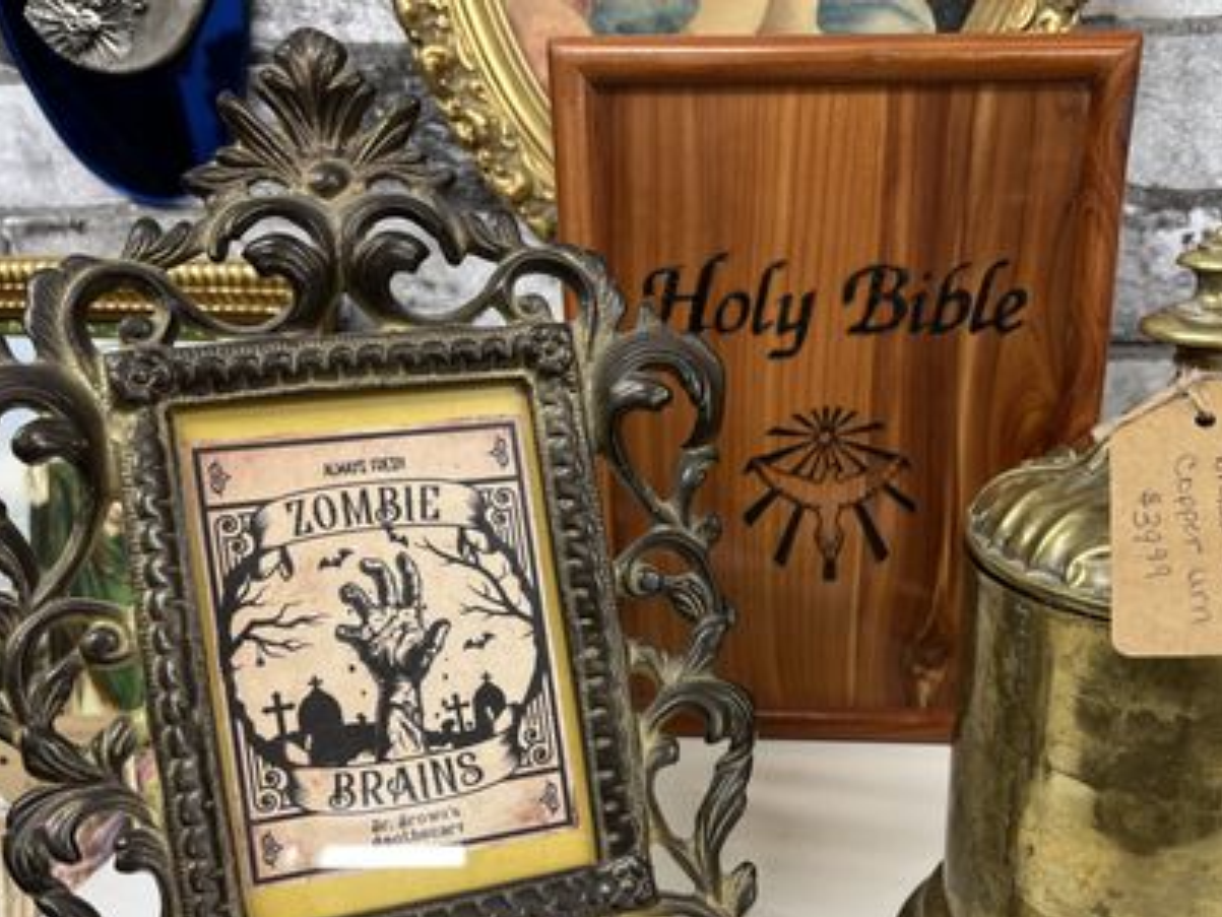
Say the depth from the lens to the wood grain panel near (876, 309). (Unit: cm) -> ~61.8 centimeters
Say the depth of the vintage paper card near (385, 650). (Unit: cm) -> ~50.4 centimeters
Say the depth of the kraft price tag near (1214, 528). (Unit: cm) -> ~47.7 centimeters
